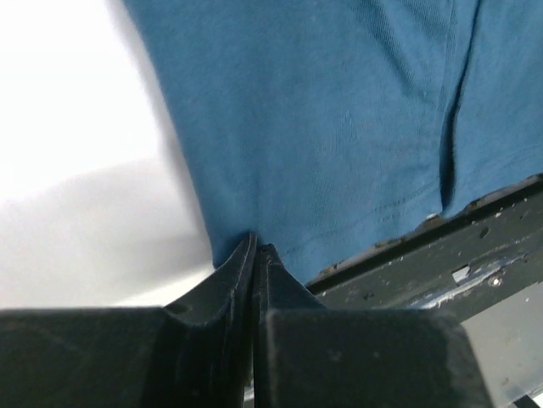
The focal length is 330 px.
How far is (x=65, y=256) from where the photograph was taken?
122 mm

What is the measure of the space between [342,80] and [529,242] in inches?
9.41

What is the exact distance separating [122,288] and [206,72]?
95mm

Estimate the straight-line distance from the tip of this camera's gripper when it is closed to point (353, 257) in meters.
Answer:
0.072

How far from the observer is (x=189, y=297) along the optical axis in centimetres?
8.4

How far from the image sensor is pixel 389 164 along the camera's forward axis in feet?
0.505

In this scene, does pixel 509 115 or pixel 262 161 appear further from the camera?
pixel 509 115

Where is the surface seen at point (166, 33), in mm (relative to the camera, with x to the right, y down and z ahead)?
(-30, -50, 94)

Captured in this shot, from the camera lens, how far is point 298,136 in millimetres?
130

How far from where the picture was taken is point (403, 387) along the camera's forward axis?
3.0cm

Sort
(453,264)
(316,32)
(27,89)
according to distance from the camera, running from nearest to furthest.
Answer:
(27,89), (316,32), (453,264)

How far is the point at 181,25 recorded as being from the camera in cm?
9.4

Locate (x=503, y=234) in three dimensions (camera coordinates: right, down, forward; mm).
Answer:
(169, 19, 242)

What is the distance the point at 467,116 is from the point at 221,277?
0.139 metres

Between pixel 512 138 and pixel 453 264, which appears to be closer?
pixel 512 138

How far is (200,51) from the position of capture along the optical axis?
10.0cm

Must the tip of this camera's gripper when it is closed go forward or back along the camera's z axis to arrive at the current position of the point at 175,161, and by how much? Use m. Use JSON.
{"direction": "back", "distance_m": 0.030}

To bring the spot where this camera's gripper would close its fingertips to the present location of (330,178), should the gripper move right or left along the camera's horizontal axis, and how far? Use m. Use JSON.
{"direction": "right", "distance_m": 0.031}

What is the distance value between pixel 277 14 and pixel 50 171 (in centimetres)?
8.8

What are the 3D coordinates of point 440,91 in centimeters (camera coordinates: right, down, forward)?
(7.3, -5.1, 14.5)

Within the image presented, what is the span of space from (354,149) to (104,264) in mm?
113

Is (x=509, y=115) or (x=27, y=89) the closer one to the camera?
(x=27, y=89)

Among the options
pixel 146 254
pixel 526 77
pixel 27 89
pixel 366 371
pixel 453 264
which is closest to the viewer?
pixel 366 371

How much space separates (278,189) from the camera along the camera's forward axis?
139mm

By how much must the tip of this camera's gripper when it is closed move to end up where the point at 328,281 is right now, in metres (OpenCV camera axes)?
(0.039, 0.025, 0.050)

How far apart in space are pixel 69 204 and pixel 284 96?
0.084 metres

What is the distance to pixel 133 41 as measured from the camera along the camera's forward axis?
3.72 inches
